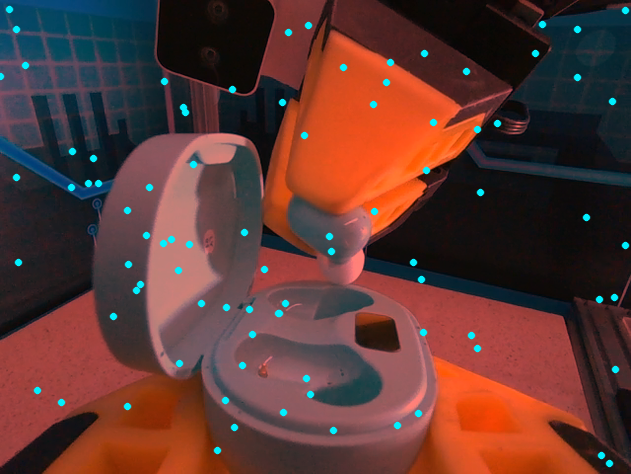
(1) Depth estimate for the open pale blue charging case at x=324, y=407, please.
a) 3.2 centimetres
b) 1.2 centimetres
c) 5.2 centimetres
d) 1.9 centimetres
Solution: c
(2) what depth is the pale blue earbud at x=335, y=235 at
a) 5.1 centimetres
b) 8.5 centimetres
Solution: b
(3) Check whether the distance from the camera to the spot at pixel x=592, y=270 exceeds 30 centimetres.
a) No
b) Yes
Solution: b
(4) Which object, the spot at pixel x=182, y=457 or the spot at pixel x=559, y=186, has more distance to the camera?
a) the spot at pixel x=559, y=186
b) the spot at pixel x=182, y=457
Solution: a
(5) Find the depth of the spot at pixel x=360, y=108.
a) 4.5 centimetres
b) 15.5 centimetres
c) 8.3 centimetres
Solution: c
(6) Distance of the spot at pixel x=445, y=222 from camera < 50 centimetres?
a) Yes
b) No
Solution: b
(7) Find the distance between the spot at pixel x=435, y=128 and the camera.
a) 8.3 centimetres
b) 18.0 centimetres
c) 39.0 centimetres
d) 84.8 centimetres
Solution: a
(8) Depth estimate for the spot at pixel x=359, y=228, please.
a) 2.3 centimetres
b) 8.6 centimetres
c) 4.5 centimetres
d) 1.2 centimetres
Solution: b
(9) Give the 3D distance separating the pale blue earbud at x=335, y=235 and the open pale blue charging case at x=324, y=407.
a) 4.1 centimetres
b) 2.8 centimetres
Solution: a
